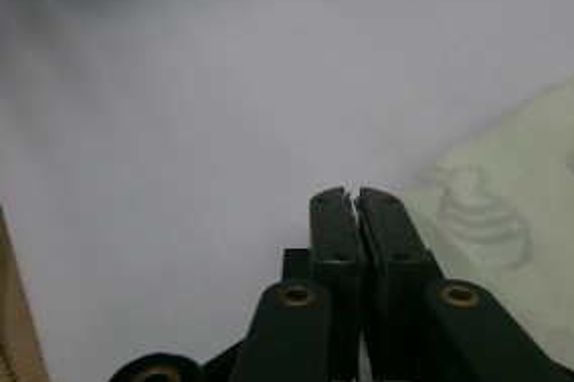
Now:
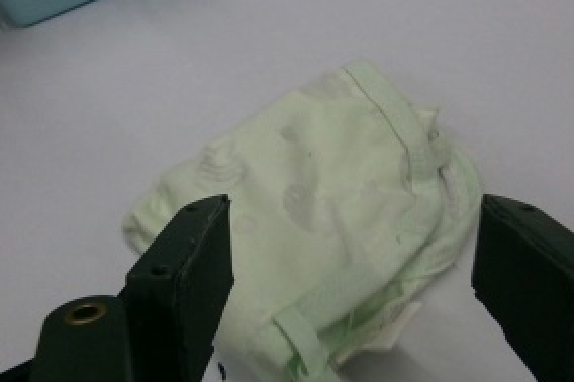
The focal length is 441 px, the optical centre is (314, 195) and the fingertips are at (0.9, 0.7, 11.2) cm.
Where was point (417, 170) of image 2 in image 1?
out of view
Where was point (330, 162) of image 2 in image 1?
out of view
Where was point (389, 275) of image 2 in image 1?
out of view
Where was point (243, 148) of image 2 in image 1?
[504, 181]
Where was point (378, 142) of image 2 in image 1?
out of view
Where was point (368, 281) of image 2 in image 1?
out of view
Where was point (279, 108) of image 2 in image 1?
[551, 115]
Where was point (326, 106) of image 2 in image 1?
out of view
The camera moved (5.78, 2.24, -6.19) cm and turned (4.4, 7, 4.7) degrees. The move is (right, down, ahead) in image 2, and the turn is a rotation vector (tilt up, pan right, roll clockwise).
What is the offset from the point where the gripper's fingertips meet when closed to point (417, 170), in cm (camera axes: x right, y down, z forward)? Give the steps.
Same point in image 1: out of view, so can't triangulate
Depth ≈ 17.5 cm
Right of the camera = (x − centre x) × depth / focal length = (417 − 314) × 17.5 / 441 = 4.1 cm
Down from the camera = (y − centre y) × depth / focal length = (170 − 195) × 17.5 / 441 = -1.0 cm
Offset = (right, down, depth) − fingertips = (4.1, -1.0, 17.5) − (0.9, 0.7, 11.2) = (3.2, -1.7, 6.3) cm
Is that point where the fingertips would close? no
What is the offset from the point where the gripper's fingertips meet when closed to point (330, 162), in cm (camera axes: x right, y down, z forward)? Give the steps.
Same point in image 1: out of view, so can't triangulate
Depth ≈ 17.4 cm
Right of the camera = (x − centre x) × depth / focal length = (330 − 314) × 17.4 / 441 = 0.6 cm
Down from the camera = (y − centre y) × depth / focal length = (162 − 195) × 17.4 / 441 = -1.3 cm
Offset = (right, down, depth) − fingertips = (0.6, -1.3, 17.4) − (0.9, 0.7, 11.2) = (-0.3, -2.0, 6.2) cm
Is that point where the fingertips would close? no
